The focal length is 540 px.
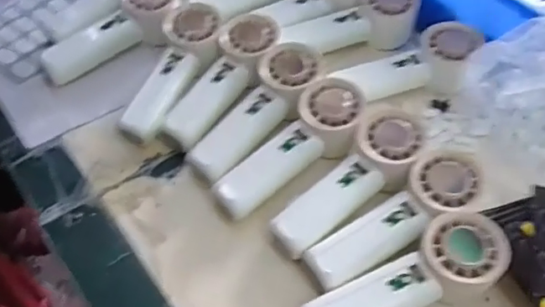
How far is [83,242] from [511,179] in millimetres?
383

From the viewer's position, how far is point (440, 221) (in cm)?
40.6

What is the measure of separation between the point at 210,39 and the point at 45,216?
9.17 inches

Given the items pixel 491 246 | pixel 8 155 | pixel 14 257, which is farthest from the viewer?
pixel 14 257

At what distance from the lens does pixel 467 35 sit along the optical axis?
1.784 ft

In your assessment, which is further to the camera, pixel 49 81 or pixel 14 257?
pixel 14 257

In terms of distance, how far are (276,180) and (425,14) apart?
0.975ft

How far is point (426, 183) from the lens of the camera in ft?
1.42

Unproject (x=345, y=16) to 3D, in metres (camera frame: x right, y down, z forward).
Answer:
(0.081, -0.151, 0.590)

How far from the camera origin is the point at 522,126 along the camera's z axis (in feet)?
1.73

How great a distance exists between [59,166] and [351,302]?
0.29 m

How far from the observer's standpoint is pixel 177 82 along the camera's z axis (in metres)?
0.53

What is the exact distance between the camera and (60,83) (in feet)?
1.80

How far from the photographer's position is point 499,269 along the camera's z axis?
0.38 meters

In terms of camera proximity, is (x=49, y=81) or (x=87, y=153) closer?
(x=87, y=153)

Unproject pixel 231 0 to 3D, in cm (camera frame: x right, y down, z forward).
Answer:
(-4.7, -17.5, 61.3)

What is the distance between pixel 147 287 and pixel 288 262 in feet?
0.36

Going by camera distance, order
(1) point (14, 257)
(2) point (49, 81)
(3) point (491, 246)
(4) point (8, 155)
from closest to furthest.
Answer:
1. (3) point (491, 246)
2. (4) point (8, 155)
3. (2) point (49, 81)
4. (1) point (14, 257)

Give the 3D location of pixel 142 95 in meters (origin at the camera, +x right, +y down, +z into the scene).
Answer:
(-0.123, -0.055, 0.507)

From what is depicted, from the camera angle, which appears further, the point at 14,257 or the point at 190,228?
the point at 14,257

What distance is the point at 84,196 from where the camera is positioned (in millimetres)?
474

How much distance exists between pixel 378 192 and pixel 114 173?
0.24 m

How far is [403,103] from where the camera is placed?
55.1 cm
